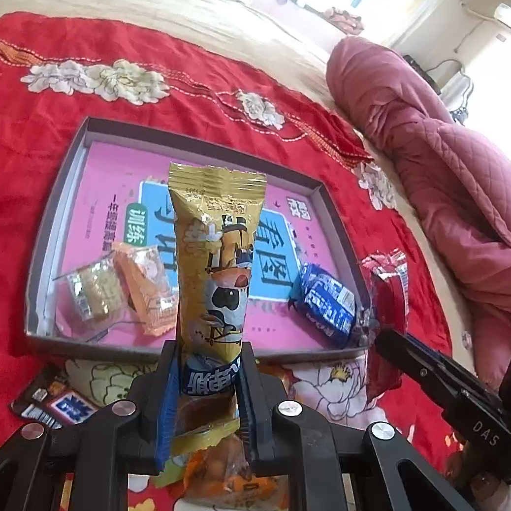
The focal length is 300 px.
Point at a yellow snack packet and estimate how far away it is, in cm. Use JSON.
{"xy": [217, 204], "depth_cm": 10.0}
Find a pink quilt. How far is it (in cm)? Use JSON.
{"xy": [442, 177], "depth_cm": 56.2}
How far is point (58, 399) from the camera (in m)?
0.147
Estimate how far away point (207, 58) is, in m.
0.489
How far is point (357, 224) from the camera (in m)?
0.410
